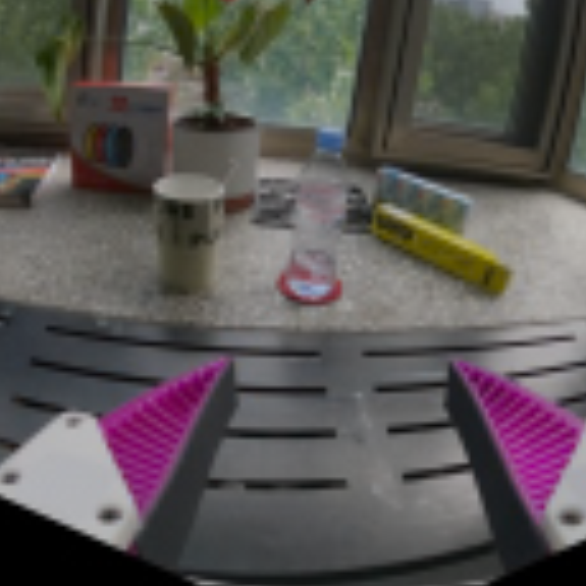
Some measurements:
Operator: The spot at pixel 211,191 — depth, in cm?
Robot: 55.1
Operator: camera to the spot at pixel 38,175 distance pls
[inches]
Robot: 30.8
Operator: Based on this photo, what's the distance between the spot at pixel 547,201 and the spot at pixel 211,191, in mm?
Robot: 983
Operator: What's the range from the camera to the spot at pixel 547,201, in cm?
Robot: 108.7
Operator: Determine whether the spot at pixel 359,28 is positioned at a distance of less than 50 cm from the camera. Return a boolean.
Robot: False
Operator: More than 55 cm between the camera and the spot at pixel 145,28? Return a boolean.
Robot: True
